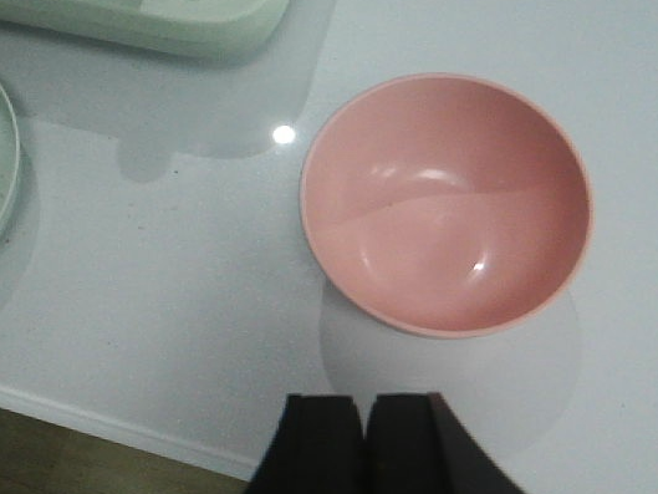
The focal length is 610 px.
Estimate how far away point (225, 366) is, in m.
0.312
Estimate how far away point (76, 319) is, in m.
0.318
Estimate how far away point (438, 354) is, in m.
0.318
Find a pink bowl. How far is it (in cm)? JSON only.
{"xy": [447, 202], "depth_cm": 33.4}
